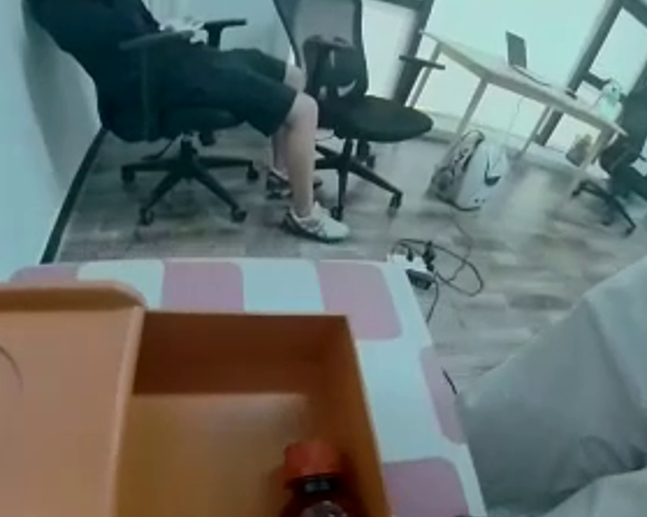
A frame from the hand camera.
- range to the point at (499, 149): 191.1 cm.
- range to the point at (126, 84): 109.9 cm.
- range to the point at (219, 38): 159.7 cm.
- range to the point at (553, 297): 168.5 cm.
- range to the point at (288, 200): 173.3 cm.
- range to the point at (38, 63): 106.0 cm.
